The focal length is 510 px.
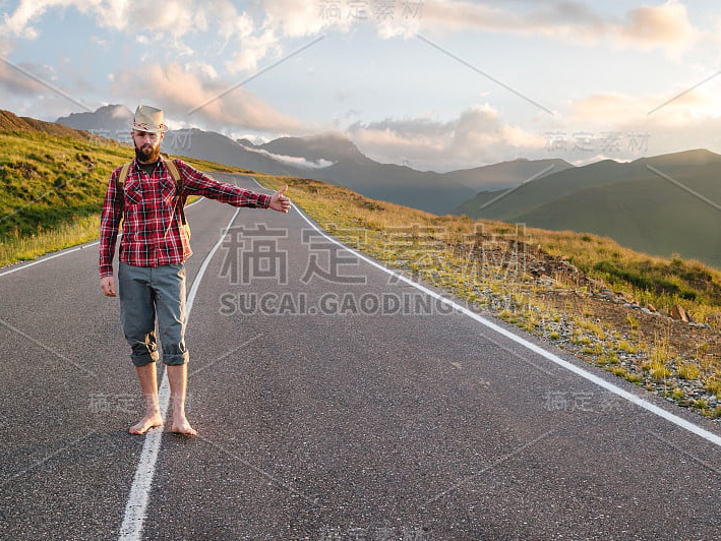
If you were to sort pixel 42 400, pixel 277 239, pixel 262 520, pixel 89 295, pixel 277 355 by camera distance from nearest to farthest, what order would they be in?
pixel 262 520 → pixel 42 400 → pixel 277 355 → pixel 89 295 → pixel 277 239

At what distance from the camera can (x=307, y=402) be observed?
4589mm

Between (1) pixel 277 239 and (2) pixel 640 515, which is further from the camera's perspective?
(1) pixel 277 239

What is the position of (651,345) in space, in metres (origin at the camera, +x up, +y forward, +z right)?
(-1.01, 6.76, 3.93)

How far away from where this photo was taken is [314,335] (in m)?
6.74

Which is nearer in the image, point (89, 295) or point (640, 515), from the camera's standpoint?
point (640, 515)

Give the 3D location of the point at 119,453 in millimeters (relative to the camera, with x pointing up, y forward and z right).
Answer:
(-1313, 3684, -1732)

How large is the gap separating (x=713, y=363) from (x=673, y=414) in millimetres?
2416

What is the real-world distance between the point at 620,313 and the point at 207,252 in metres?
10.5

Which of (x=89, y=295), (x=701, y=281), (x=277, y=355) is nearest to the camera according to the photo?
(x=277, y=355)

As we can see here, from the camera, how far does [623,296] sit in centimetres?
1181

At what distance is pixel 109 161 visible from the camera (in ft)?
141

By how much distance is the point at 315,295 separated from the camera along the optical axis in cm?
916

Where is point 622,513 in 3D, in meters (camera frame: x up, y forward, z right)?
(-1.47, 3.03, 1.59)

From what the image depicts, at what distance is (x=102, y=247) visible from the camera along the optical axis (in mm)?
3983

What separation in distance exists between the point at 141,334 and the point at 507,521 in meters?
2.88

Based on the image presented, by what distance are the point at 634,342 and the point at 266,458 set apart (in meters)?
5.49

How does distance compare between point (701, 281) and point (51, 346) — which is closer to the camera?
point (51, 346)

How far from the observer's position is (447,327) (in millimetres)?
7135

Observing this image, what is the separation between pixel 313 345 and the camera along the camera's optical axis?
6.30m

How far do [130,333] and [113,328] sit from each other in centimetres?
334

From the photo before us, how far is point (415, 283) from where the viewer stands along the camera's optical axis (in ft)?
34.4

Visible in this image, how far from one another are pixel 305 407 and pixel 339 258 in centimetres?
908
